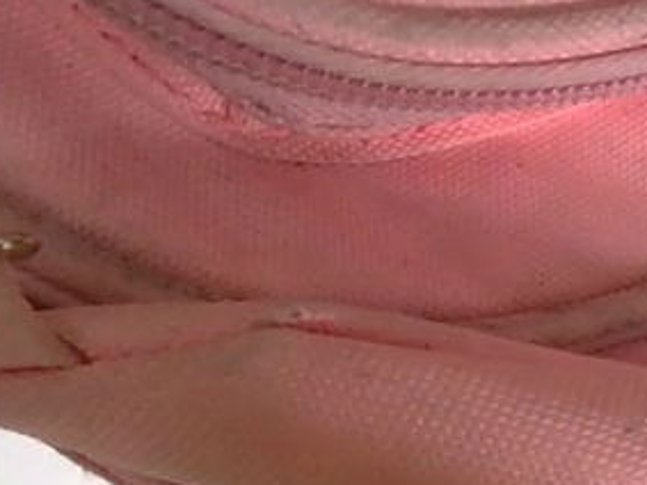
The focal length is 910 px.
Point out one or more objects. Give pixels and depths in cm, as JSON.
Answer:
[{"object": "pink fabric", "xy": [513, 138], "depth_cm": 11.4}]

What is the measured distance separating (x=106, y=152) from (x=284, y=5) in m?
0.025

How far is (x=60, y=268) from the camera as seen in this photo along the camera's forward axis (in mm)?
102

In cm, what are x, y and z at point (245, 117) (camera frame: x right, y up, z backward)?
(-0.8, 1.4, -10.6)

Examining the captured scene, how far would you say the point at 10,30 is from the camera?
0.102 metres

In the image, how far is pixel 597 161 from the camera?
114mm

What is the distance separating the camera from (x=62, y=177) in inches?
4.00

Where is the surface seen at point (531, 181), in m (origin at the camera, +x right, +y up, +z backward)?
(0.026, 0.008, -0.114)

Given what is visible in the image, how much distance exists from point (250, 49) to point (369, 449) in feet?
0.154

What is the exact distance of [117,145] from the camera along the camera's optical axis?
10.3cm

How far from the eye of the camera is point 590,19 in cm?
11.0

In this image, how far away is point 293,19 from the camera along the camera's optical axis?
103mm

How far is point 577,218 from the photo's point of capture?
0.372ft
